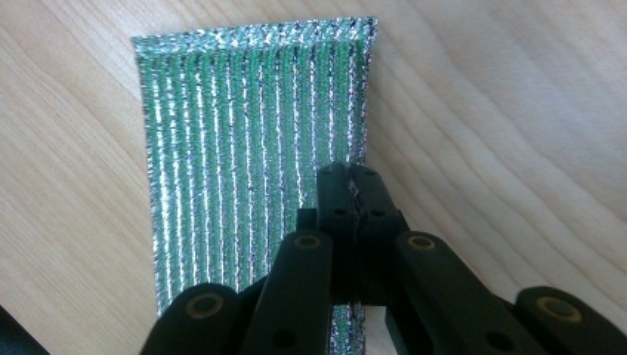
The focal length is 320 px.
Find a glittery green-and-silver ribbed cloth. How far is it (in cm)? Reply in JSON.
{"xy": [253, 89], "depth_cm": 10.9}
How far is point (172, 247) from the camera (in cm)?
13.1
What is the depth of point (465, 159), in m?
0.122
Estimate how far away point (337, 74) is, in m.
0.102
